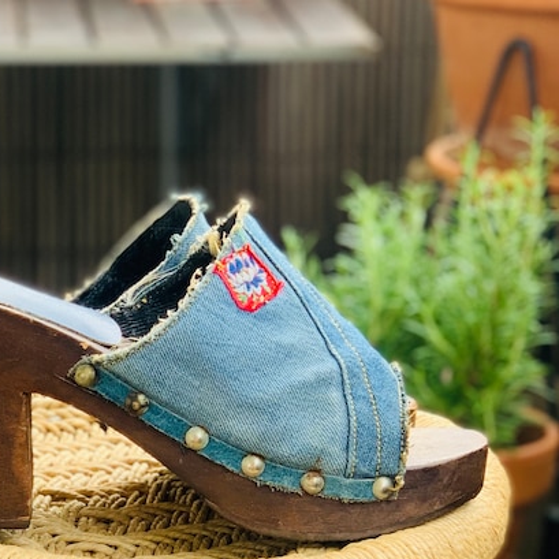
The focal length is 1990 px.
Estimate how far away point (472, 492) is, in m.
0.840
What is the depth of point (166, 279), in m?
0.840
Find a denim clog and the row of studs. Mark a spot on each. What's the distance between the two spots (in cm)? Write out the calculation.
Denim clog: at (174, 395), depth ≈ 79.5 cm
Row of studs: at (248, 462), depth ≈ 79.9 cm
Difference across the image ≈ 4.0 cm
Depth difference = 79.9 - 79.5 = 0.4 cm
Straight-line distance = √(difference across the image² + depth difference²) = √(4.0² + 0.4²) = 4.0 cm
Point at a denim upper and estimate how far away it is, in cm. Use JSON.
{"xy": [265, 373], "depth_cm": 79.9}
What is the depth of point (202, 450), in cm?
80.2
